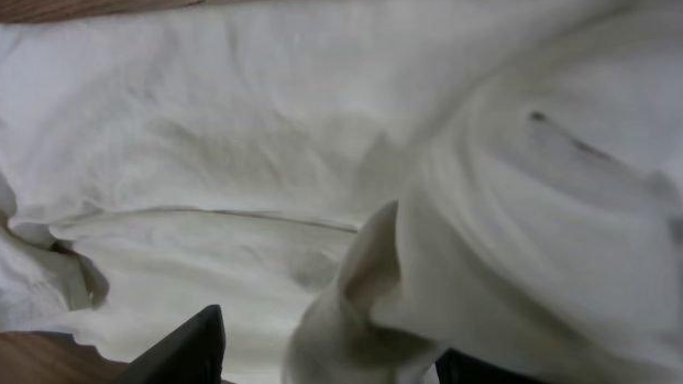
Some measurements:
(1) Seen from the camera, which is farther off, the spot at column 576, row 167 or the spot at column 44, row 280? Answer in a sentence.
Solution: Ranking the spot at column 576, row 167 and the spot at column 44, row 280 by depth, the farther comes out as the spot at column 44, row 280.
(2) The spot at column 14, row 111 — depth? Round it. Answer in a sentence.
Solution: The estimated depth of the spot at column 14, row 111 from the camera is 20cm.
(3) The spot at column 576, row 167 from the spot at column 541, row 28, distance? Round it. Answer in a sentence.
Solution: Going straight from the spot at column 576, row 167 to the spot at column 541, row 28 covers 4cm.
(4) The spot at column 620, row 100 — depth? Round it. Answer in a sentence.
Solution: The range from the camera to the spot at column 620, row 100 is 8cm.
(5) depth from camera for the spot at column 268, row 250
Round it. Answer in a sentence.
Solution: Along the camera's viewing axis, the spot at column 268, row 250 is 15cm out.
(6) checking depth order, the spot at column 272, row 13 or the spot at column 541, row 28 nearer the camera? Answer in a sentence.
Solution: Looking at the spot at column 272, row 13 and the spot at column 541, row 28, what sits nearer the lens is the spot at column 541, row 28.
